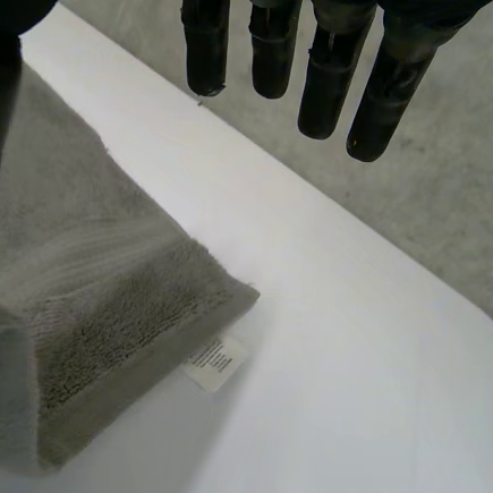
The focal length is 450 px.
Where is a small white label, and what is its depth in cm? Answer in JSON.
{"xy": [215, 363], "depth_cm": 26.3}
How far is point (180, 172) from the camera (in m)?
0.436
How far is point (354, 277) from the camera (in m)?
0.435
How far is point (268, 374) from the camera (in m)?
0.277
